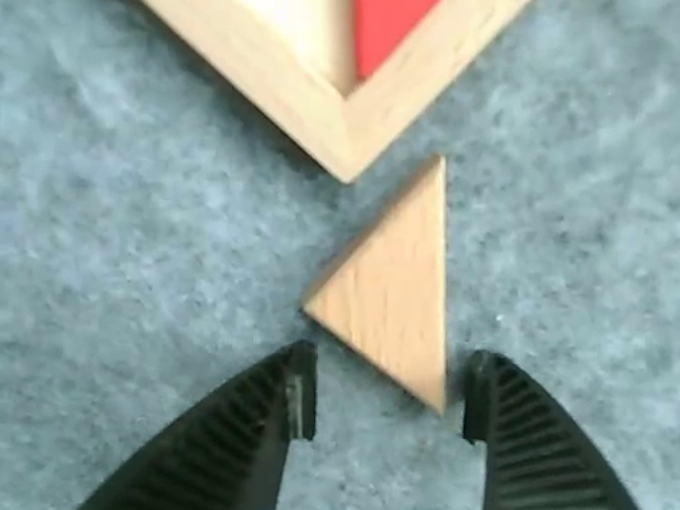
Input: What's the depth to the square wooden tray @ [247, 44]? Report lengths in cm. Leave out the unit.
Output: 8.8
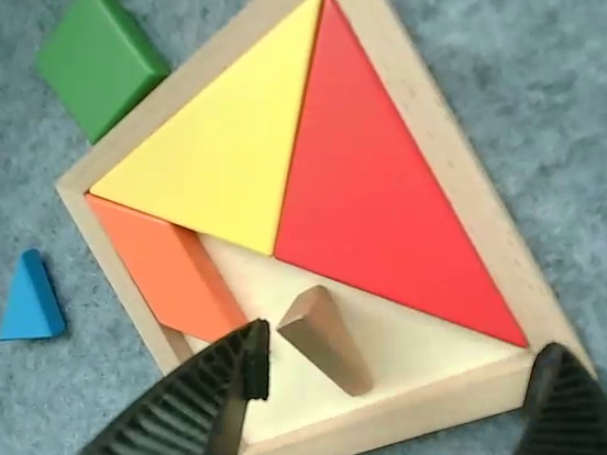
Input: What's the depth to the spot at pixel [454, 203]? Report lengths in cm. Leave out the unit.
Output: 11.5
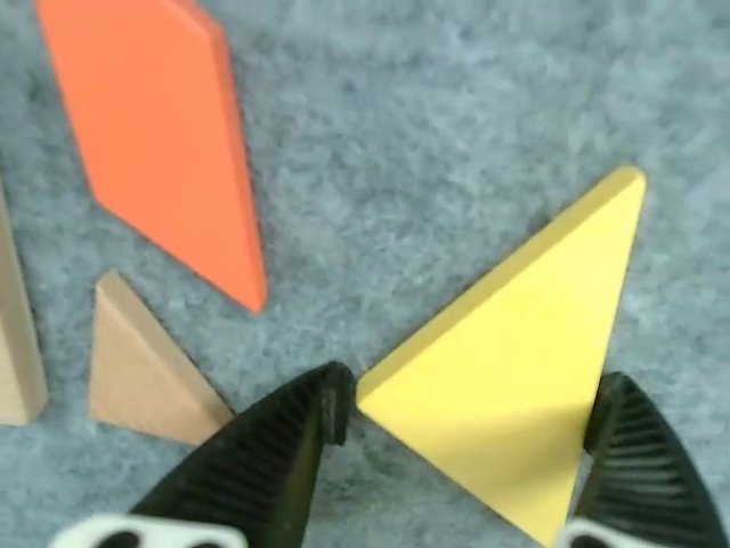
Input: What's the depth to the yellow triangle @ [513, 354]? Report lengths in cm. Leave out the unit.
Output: 9.8
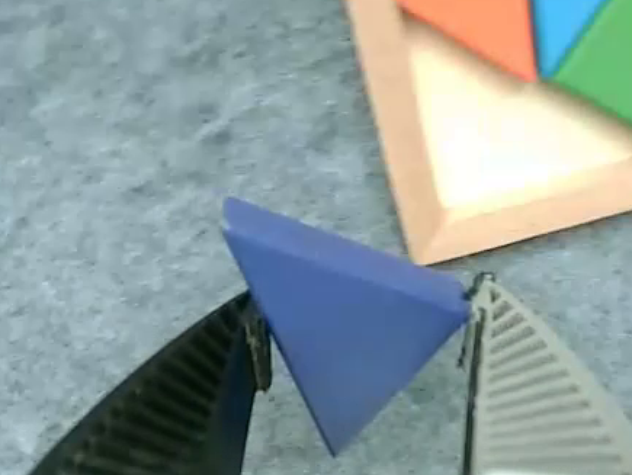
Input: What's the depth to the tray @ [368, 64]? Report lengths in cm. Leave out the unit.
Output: 13.9
